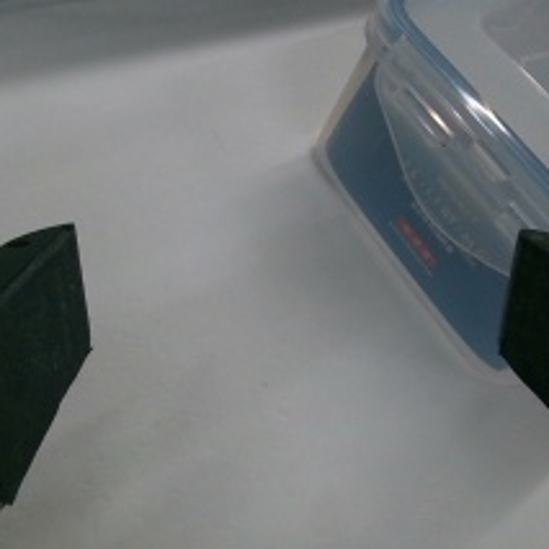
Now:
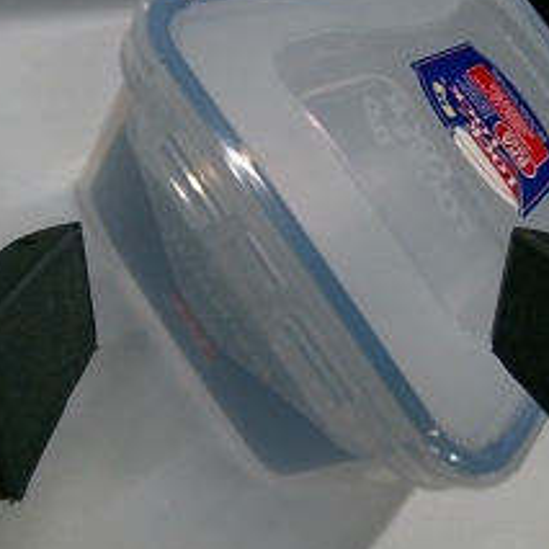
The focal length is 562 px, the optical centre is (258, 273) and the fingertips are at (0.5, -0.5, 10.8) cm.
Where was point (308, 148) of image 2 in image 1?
[516, 85]
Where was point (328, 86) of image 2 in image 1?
[527, 40]
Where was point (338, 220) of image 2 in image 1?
[548, 134]
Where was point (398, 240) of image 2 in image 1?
out of view
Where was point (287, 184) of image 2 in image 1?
[502, 108]
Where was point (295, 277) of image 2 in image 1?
[514, 170]
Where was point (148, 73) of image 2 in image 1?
[390, 41]
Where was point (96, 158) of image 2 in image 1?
[331, 123]
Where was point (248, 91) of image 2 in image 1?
[467, 48]
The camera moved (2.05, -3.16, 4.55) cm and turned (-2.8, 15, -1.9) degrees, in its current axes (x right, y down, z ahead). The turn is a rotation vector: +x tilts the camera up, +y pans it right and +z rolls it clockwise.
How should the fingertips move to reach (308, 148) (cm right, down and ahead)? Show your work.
Match in image 1: (516, 85)
Lens distortion: small
Corrected for the turn = (516, 85) rotated by (2.8, -15, 1.9) degrees = (362, 76)
Disparity in y = 76 − 148 = -72 px
Pixels from centre = 76 − 273 = -197 px
Depth = (focal length × move down − pixels from centre × move ahead) / disparity = (562 × (-3.16) − (-197) × 4.55) / (-72) = (-1775.92 − (-896.35)) / (-72) = -879.57 / (-72) = 12.2 cm
Right of the camera = (x − centre x) × depth / focal length = (308 − 258) × 12.2 / 562 = 1.1 cm
Down from the camera = (y − centre y) × depth / focal length = (148 − 273) × 12.2 / 562 = -2.7 cm
Offset = (right, down, depth) − fingertips = (1.1, -2.7, 12.2) − (0.5, -0.5, 10.8) = (0.6, -2.2, 1.4) cm
Between the fingers? no
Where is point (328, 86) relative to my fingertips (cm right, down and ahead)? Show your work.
Match in image 1: (527, 40)
Lens distortion: small
Corrected for the turn = (527, 40) rotated by (2.8, -15, 1.9) degrees = (374, 35)
Disparity in y = 35 − 86 = -51 px
Pixels from centre = 35 − 273 = -238 px
Depth = (focal length × move down − pixels from centre × move ahead) / disparity = (562 × (-3.16) − (-238) × 4.55) / (-51) = (-1775.92 − (-1082.9)) / (-51) = -693.02 / (-51) = 13.6 cm
Right of the camera = (x − centre x) × depth / focal length = (328 − 258) × 13.6 / 562 = 1.7 cm
Down from the camera = (y − centre y) × depth / focal length = (86 − 273) × 13.6 / 562 = -4.5 cm
Offset = (right, down, depth) − fingertips = (1.7, -4.5, 13.6) − (0.5, -0.5, 10.8) = (1.2, -4.0, 2.8) cm
Between the fingers? no
